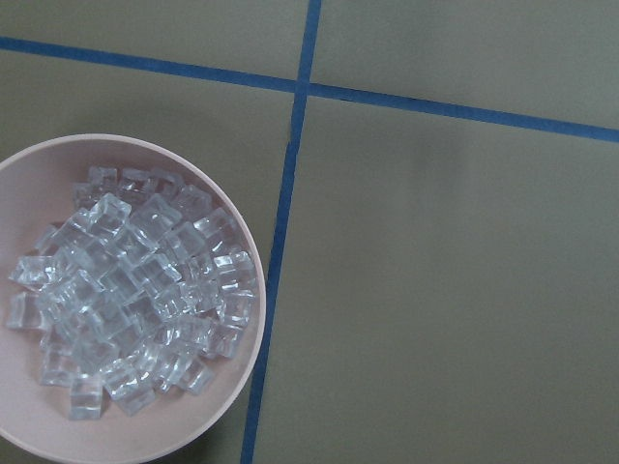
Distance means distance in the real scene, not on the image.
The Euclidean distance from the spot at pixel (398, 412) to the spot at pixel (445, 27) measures 31.6 centimeters.
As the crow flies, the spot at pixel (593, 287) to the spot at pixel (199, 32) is 38.2 centimeters.
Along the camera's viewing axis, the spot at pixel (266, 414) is 36.8 centimeters out.
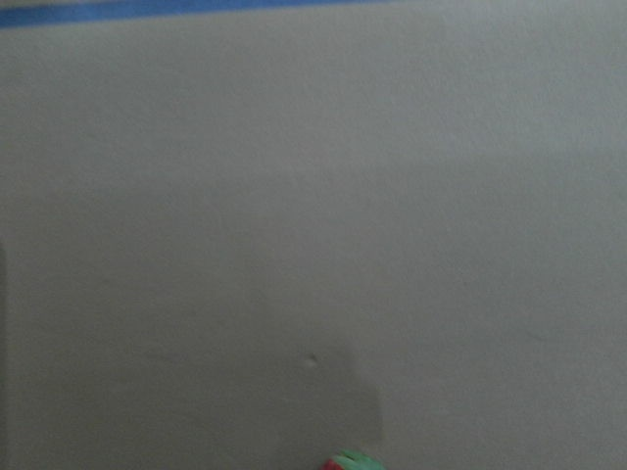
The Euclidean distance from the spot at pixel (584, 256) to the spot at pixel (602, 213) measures 2.0 centimeters.
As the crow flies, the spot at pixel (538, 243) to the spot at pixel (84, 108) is 20.1 centimeters.
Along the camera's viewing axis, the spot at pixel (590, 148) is 19.7 centimeters out.
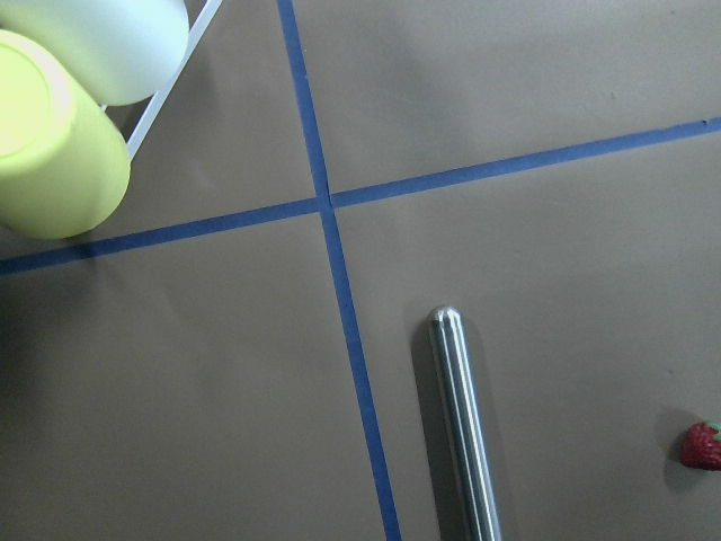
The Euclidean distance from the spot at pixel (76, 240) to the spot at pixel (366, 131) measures 20.3 centimeters.
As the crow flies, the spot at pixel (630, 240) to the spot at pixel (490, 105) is 13.2 centimeters.
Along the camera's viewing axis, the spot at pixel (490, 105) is 35.2 centimeters out.
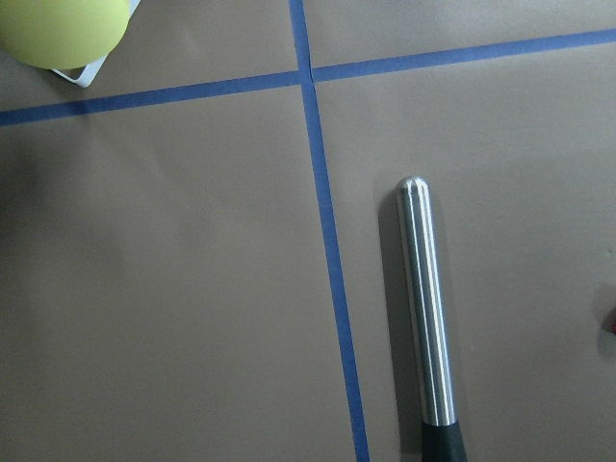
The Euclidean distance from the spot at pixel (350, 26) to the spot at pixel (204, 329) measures 24.0 centimeters.
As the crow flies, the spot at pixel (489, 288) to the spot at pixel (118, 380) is 27.7 centimeters.
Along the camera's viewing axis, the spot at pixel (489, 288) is 33.1 centimeters out.
